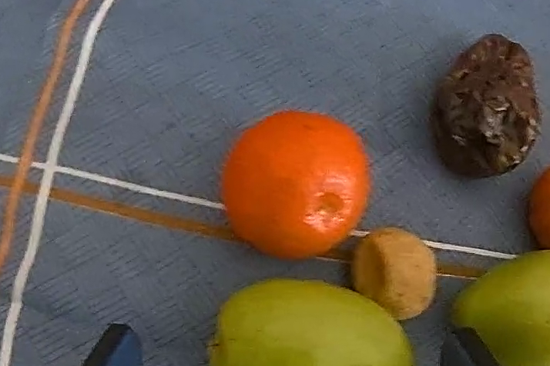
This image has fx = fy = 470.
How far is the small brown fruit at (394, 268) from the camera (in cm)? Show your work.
Physical size ~ 2.5 cm
Edges: (359, 243), (433, 296)
Apparent size = sqrt((433 - 359)**2 + (296 - 243)**2) = 91 px
Distance = focal length * physical size / apparent size = 470 * 2.5 / 91 = 12.9 cm
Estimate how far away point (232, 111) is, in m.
0.15
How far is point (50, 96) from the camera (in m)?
0.14
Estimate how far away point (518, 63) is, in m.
0.15
